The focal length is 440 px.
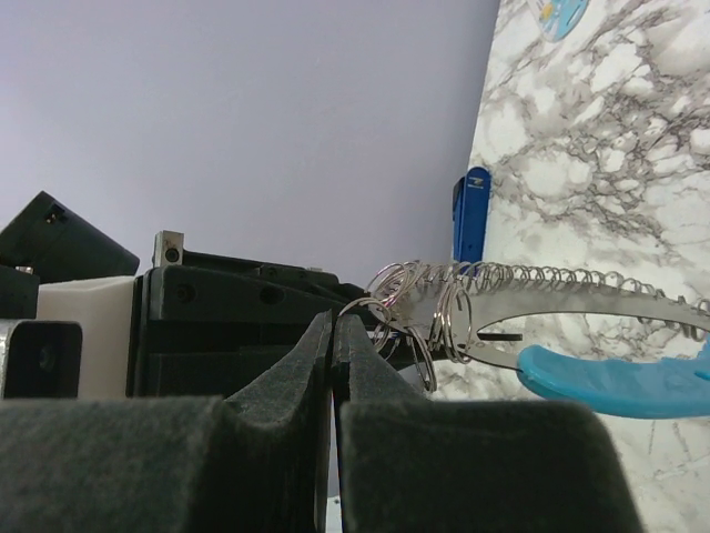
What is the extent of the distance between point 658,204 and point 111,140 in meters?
0.64

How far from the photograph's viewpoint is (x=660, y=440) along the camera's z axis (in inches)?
12.92

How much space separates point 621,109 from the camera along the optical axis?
409 millimetres

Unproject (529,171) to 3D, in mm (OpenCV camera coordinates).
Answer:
(211, -119, 533)

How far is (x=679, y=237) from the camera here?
13.24 inches

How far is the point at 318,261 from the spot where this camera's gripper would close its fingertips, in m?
0.54

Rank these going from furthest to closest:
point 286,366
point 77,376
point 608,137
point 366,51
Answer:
point 366,51
point 608,137
point 77,376
point 286,366

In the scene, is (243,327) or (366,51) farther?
(366,51)

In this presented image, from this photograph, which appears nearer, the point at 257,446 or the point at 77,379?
the point at 257,446

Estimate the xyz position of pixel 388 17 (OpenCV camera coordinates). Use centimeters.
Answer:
(4.9, -38.8, 66.9)

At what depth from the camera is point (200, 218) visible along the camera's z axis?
63.7 centimetres

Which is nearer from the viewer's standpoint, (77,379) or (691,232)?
(77,379)

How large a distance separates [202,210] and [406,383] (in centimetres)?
60.8

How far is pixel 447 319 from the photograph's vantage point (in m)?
0.17

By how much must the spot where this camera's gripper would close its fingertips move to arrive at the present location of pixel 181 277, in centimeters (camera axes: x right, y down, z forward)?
(-5.8, -1.5, 1.2)

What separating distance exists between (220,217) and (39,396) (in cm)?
53.0

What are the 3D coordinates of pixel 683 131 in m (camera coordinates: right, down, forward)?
(0.262, -0.110, 0.346)

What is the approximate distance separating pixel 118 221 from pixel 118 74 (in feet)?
0.65

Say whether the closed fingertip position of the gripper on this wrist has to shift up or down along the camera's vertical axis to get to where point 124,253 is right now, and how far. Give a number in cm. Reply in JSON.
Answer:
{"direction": "up", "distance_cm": 2.6}

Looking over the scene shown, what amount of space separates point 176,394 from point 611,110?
0.46m

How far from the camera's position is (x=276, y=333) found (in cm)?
17.6

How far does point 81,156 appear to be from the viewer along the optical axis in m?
0.58

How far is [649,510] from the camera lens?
0.33 meters

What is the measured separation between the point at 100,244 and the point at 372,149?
522 mm

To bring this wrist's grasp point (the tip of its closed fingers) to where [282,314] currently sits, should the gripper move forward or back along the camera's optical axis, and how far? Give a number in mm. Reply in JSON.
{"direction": "forward", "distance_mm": 25}

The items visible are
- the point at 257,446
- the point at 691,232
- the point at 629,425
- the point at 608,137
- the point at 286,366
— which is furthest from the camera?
the point at 608,137

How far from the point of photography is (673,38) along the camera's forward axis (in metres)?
0.37
